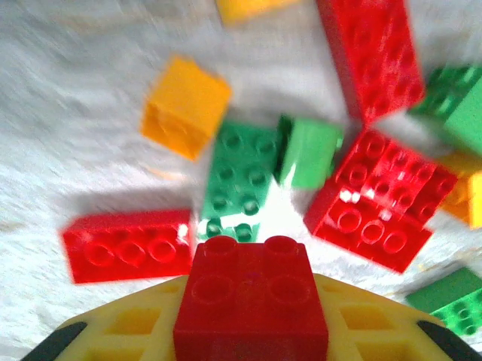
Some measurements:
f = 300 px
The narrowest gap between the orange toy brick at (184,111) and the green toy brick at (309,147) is 2.8 cm.
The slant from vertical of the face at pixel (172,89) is 48°.
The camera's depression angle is 71°.
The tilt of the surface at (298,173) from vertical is 79°.
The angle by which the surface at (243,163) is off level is 3°.
